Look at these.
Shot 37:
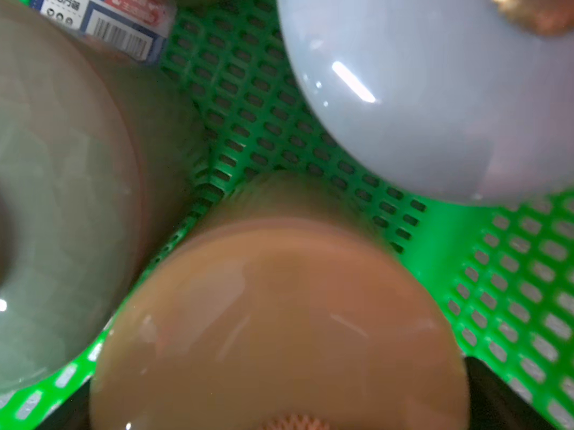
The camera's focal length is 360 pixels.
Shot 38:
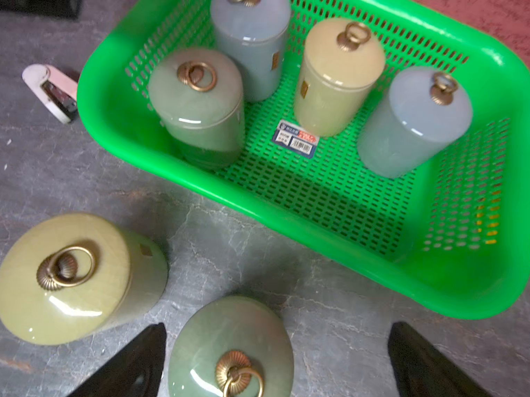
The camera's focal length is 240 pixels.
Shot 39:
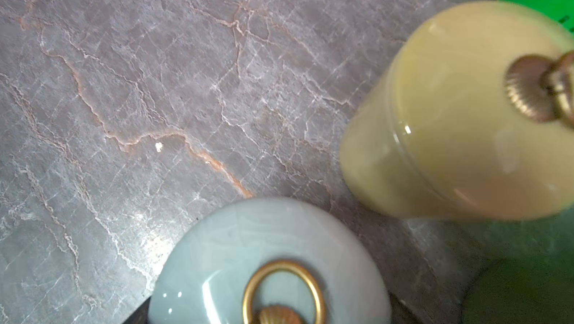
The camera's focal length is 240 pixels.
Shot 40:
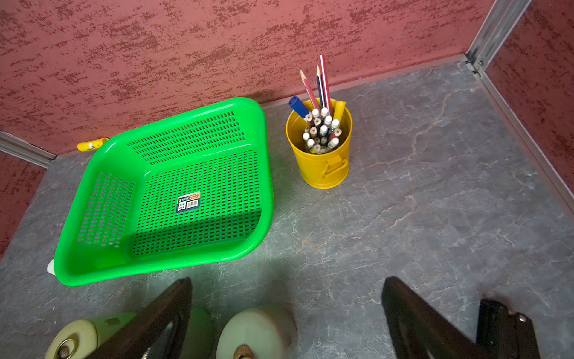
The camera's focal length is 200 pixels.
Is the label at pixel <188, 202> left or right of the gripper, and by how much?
About 7.9 inches to the left, I think.
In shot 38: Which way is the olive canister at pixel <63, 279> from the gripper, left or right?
Left, no doubt.
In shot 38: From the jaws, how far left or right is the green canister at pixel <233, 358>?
Looks like 1.0 inches to the left.
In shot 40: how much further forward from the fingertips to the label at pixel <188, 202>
Approximately 11.4 inches.
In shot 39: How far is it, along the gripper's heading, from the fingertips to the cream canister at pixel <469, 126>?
About 0.7 inches, forward only.
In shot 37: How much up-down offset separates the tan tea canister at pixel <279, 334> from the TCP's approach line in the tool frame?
Looks like 1.4 inches up.
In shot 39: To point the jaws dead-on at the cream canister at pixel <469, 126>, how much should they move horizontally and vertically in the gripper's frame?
Move 2.6 inches to the right and 2.5 inches up.
